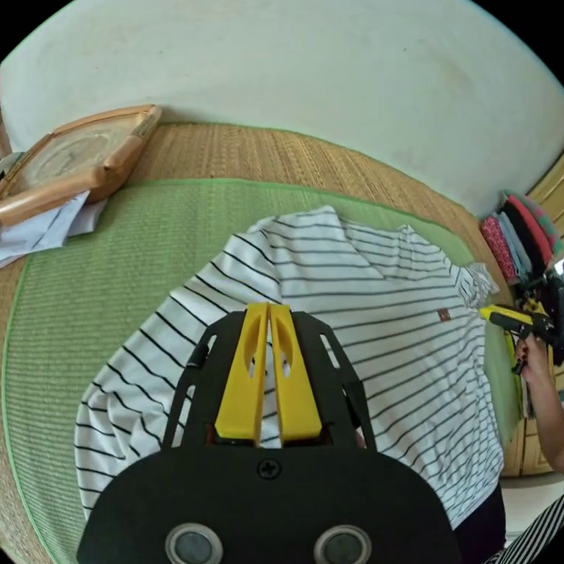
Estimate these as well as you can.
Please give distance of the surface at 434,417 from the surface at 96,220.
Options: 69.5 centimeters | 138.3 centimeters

69.5 centimeters

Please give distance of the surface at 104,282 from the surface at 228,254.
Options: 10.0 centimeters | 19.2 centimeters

19.2 centimeters

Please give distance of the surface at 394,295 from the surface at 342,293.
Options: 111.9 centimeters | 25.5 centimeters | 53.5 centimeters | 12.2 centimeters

12.2 centimeters

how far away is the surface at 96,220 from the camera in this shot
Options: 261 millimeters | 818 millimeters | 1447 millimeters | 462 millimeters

261 millimeters

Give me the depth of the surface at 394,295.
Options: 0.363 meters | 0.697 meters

0.363 meters

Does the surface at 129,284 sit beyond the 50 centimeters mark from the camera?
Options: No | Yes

No

